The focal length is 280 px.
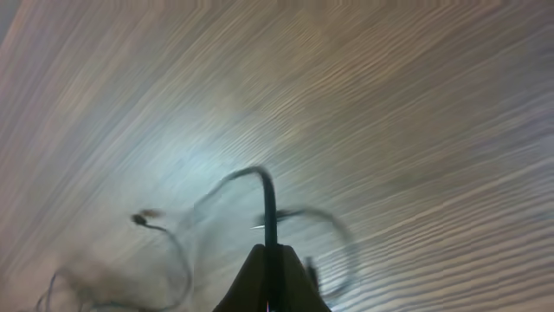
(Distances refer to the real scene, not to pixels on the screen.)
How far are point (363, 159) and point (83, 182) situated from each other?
0.410 m

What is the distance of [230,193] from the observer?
0.328 metres

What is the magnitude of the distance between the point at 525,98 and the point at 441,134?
0.060 metres

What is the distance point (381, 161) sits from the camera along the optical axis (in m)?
0.259

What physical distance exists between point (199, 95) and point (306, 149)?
0.447 feet

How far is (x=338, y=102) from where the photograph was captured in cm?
26.2

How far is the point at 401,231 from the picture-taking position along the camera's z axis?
0.265 m

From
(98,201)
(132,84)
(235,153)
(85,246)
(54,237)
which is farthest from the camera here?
(54,237)

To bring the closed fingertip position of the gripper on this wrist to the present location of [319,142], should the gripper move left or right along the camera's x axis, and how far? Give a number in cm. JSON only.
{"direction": "right", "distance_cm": 4.5}

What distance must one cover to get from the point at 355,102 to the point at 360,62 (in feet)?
0.115

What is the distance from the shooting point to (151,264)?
15.91 inches

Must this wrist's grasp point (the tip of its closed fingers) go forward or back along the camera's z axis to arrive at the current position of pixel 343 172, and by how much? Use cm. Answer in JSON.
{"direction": "forward", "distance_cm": 17.9}

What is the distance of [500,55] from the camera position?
0.211 m

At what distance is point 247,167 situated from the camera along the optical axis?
0.313 m

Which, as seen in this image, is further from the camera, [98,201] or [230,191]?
[98,201]

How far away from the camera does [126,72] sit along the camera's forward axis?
1.145 ft

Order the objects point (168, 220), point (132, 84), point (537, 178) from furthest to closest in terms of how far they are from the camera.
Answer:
point (168, 220) → point (132, 84) → point (537, 178)

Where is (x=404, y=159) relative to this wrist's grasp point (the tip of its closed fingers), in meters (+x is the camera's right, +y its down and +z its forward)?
(0.117, -0.031, 0.156)

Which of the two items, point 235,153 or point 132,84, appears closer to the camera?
point 235,153

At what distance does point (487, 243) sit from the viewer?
24.0 cm

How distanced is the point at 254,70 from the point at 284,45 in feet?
0.128

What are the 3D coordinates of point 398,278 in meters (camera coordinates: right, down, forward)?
(0.123, 0.122, 0.275)

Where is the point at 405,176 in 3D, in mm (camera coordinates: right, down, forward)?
(119, 19, 254)

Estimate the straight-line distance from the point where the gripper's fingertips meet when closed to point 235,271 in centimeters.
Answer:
28.2

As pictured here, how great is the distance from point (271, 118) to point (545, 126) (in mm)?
223

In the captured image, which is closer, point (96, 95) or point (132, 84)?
point (132, 84)

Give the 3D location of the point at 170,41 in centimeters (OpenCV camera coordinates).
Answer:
(-11.8, -12.9, 31.7)
